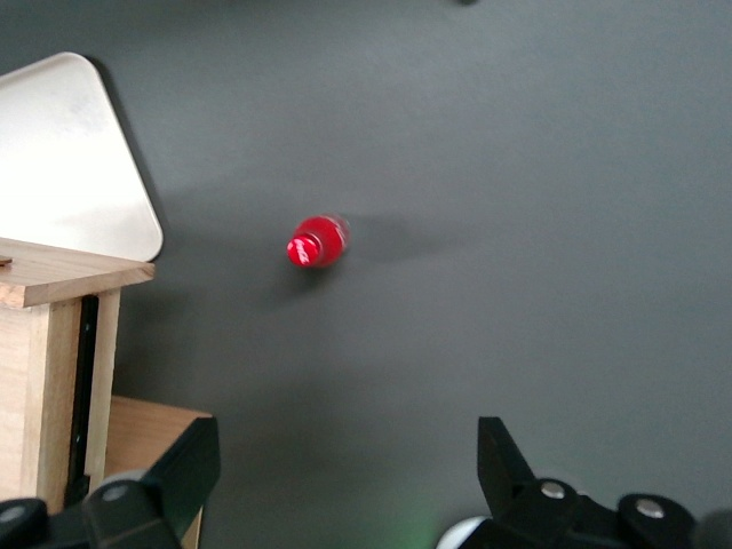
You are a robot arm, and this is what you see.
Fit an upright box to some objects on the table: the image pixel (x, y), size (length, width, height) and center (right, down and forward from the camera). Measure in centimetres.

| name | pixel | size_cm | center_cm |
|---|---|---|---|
| red bottle | [320, 240] | [4.5, 4.4, 18.0] | [-4.3, -4.2, 48.5] |

